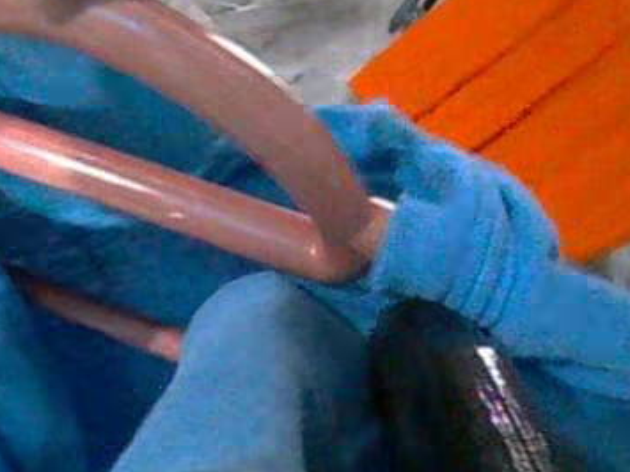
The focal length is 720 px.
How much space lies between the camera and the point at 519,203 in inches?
3.66

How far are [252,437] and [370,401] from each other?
2.5 centimetres

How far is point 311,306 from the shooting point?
0.095 m

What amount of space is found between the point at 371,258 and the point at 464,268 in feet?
0.038

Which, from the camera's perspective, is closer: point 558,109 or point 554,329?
point 554,329

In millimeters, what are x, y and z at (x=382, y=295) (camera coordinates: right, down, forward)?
(9, 8, 93)

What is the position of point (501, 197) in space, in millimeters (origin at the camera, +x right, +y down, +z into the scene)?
(23, -5, 91)

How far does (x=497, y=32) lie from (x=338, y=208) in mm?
776

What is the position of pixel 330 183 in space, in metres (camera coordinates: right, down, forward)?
(0.002, -0.006, 0.085)

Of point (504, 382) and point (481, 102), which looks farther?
point (481, 102)

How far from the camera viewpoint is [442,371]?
0.074m

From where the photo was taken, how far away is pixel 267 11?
1143 millimetres

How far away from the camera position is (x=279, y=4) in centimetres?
116.2

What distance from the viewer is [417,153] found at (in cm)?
9.4

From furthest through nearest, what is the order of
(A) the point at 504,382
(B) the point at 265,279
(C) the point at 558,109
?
1. (C) the point at 558,109
2. (B) the point at 265,279
3. (A) the point at 504,382

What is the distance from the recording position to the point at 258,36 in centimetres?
111.0

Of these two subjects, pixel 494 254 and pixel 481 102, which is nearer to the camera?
pixel 494 254

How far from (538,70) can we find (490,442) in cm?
77.6

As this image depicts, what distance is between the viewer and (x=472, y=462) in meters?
0.063

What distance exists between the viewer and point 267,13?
44.91 inches

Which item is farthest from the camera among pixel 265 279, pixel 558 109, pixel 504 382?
pixel 558 109

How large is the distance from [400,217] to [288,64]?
41.21 inches
